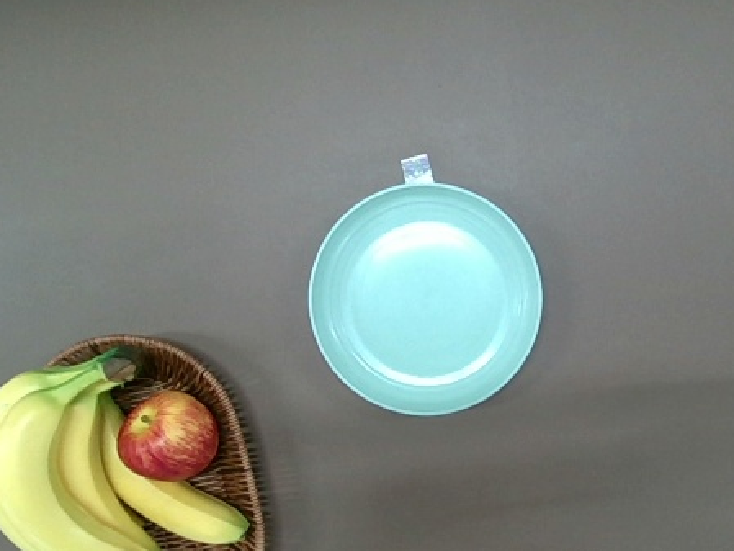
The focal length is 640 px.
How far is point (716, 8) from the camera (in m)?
0.53
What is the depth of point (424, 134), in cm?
54.5
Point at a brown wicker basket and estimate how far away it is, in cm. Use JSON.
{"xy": [172, 367], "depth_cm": 54.9}
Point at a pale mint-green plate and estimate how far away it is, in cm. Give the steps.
Pixel: (425, 296)
Opposite edges: (309, 299), (541, 299)
Apparent span = 541 - 309 = 232 px
Real span ≈ 19.6 cm
Depth = focal length · real span / apparent span = 640 · 19.6 / 232 = 54.1 cm
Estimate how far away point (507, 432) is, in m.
0.57
